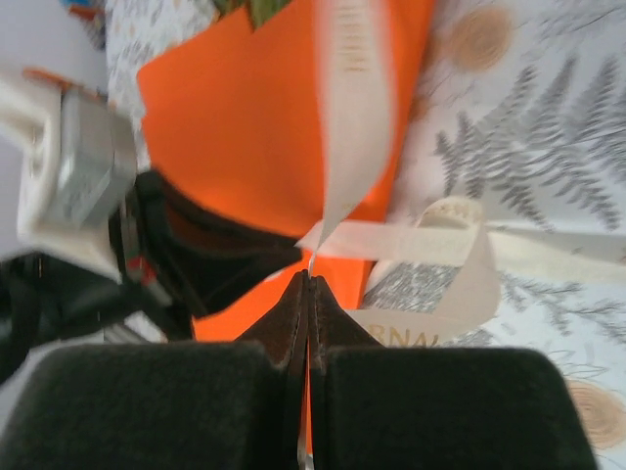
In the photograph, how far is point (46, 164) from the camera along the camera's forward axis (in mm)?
136

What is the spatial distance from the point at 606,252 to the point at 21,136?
0.937ft

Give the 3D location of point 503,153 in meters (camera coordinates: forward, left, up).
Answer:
(0.242, -0.119, 0.051)

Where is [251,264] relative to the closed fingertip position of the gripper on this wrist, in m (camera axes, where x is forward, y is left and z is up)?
(0.107, 0.040, -0.002)

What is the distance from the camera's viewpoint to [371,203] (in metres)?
0.279

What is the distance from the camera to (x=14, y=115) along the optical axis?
0.478ft

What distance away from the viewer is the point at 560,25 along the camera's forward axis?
216 mm

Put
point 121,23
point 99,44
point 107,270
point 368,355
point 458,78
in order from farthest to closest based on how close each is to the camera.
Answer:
point 99,44
point 121,23
point 458,78
point 107,270
point 368,355

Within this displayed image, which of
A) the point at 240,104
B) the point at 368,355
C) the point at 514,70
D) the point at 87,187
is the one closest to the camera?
the point at 368,355

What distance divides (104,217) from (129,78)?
542mm

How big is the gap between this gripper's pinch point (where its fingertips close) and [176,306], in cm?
11.4

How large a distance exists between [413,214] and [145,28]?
19.66 inches

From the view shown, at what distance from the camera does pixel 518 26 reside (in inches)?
9.05

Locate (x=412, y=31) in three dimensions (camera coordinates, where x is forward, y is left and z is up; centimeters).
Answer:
(22.5, -5.7, 11.8)

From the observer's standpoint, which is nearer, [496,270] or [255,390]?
[255,390]

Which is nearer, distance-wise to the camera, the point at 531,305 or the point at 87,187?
the point at 87,187

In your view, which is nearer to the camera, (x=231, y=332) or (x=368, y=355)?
(x=368, y=355)

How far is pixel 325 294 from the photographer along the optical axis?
11.9 centimetres

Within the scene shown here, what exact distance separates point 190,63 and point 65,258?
255mm

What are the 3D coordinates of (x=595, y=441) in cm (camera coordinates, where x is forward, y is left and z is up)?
(22.1, -16.2, -12.0)

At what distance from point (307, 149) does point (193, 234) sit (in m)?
0.124

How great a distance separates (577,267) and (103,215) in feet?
0.813

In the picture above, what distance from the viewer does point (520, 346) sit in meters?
0.244

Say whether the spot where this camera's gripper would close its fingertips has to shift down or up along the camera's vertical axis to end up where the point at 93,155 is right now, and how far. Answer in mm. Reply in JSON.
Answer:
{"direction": "up", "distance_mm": 47}

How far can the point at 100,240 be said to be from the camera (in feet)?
0.542

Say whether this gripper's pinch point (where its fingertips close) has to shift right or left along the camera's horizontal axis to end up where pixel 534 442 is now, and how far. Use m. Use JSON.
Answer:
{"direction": "right", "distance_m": 0.019}

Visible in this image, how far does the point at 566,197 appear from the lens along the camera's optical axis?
221mm
